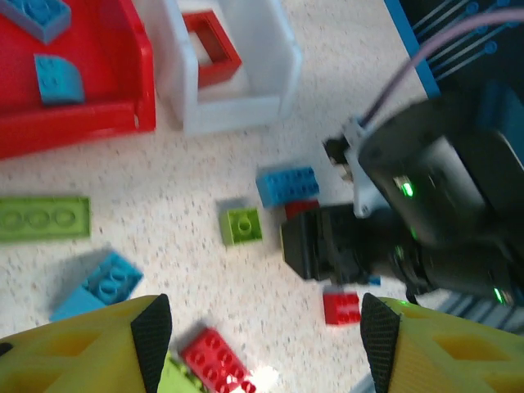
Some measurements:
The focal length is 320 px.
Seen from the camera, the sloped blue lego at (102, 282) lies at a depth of 22.0 centimeters.
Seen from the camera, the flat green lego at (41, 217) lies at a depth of 22.7 centimeters.
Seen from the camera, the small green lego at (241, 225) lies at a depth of 29.3 centimeters.
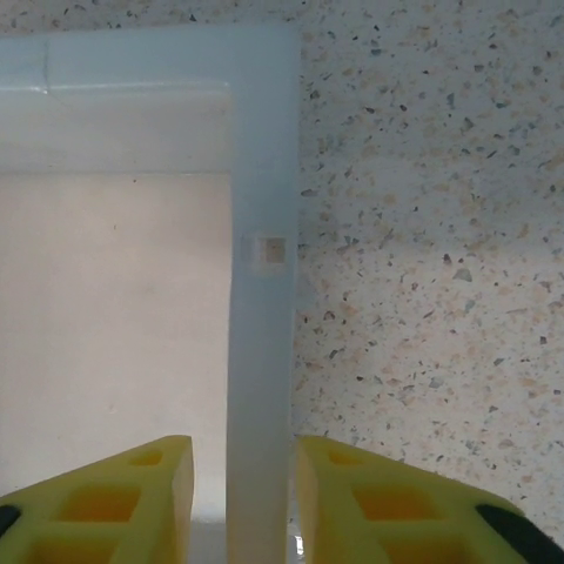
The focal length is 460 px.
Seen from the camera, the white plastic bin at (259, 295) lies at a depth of 7.3 centimeters.
